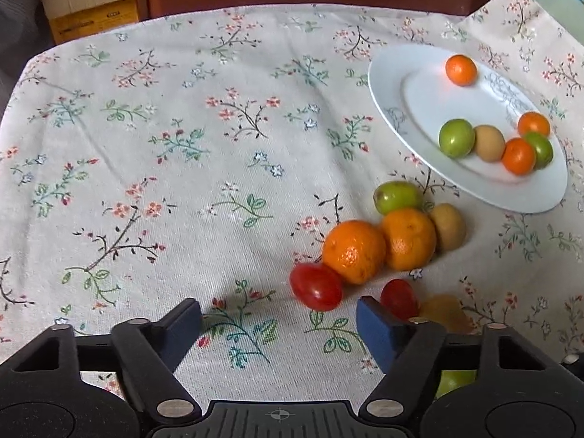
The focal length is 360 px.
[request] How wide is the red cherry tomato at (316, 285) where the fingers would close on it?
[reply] The red cherry tomato at (316, 285): about 2.4 cm.
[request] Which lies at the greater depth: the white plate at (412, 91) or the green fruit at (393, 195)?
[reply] The white plate.
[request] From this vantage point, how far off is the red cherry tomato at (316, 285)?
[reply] About 16.7 cm.
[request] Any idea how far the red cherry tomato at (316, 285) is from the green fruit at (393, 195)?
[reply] Roughly 7.4 cm in a straight line.
